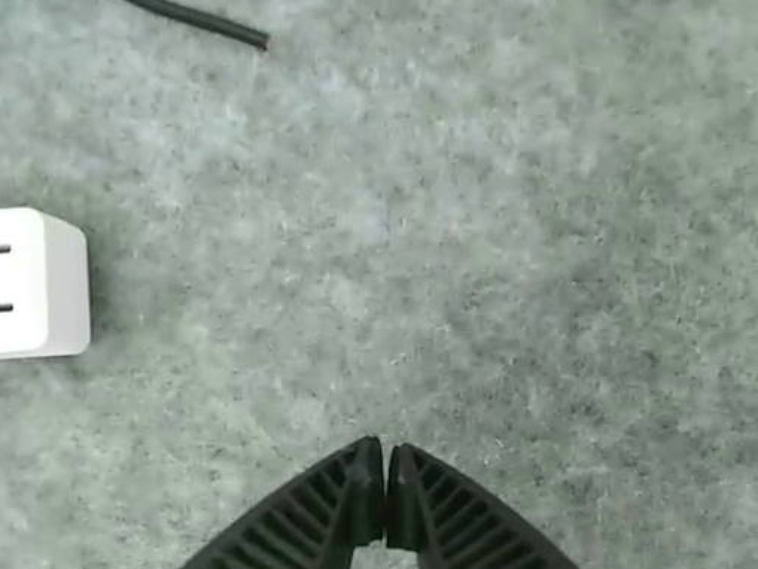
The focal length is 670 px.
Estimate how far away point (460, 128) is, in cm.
16.1
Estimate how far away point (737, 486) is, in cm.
16.1
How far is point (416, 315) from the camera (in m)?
0.160
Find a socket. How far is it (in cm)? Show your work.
Position in the image: (15, 286)
Edge pixels: (19, 207), (19, 358)
Span in pixels = 358 - 207 = 151 px
True span ≈ 3.1 cm
Distance from the camera = focal length × true span / span in pixels = 670 × 3.1 / 151 = 13.8 cm
